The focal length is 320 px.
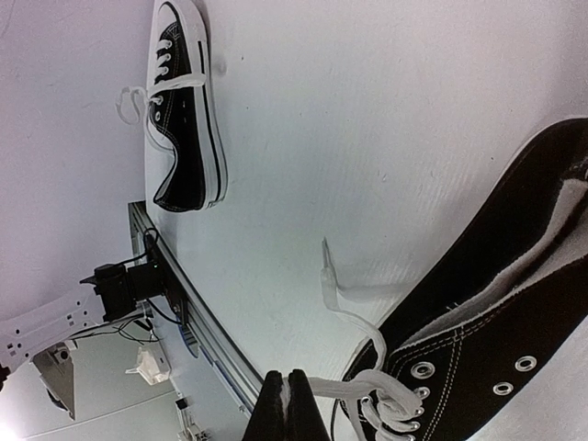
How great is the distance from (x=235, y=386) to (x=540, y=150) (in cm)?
43.1

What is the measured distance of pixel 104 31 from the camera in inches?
16.60

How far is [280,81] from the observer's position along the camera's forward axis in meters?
0.22

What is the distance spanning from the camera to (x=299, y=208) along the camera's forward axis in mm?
233

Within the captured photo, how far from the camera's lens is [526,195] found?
0.276ft

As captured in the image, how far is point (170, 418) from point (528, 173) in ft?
7.24

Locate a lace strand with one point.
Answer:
[344,386]

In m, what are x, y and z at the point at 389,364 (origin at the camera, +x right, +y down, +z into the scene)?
(0.042, 0.059, 0.116)

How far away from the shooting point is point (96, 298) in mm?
417

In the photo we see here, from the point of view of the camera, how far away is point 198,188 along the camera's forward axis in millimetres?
301

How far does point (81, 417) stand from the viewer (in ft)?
4.22

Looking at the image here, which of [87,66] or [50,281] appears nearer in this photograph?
[87,66]

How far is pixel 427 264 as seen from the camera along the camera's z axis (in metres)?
0.16

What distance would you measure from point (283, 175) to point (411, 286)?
0.413ft

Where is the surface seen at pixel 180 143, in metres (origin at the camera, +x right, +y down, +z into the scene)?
(-0.104, -0.075, 0.292)

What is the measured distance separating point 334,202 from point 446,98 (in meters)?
0.10

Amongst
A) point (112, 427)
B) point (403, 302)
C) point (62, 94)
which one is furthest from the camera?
point (112, 427)

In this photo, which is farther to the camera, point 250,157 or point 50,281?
point 50,281
